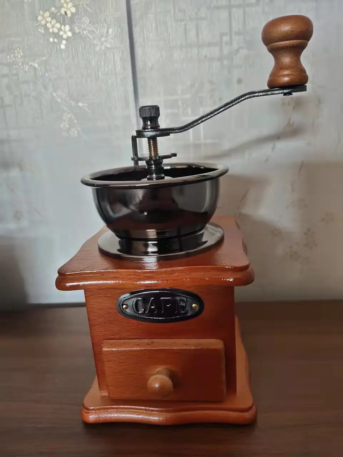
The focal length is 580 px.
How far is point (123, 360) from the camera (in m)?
0.34
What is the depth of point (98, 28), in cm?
45.9
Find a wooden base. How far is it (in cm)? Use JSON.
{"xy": [177, 409], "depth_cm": 34.7}
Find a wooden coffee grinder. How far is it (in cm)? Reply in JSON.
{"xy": [171, 276], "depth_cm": 33.1}
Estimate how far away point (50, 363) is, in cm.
41.7
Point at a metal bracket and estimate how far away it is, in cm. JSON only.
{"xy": [219, 110], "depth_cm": 35.6}
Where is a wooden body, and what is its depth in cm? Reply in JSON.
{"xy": [169, 348], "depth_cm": 33.7}
